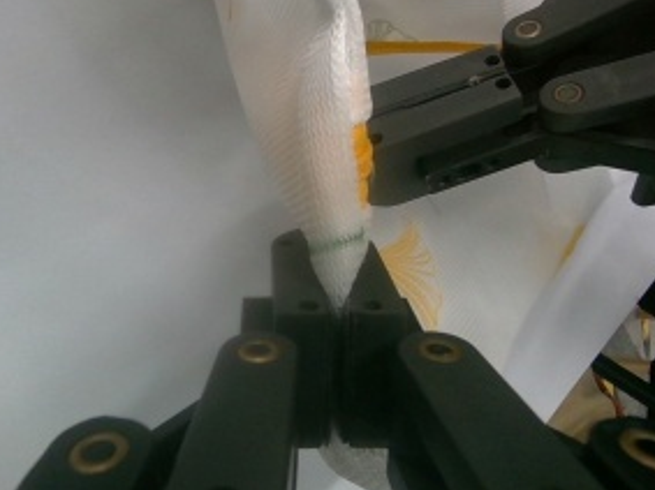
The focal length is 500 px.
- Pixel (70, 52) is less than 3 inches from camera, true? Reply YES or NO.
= NO
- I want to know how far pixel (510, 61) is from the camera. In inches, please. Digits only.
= 4.8
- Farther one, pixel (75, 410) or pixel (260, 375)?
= pixel (75, 410)
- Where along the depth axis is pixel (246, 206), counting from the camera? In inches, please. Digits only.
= 6.4
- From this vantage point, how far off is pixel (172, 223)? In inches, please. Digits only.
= 5.7
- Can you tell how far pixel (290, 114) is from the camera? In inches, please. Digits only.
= 3.7
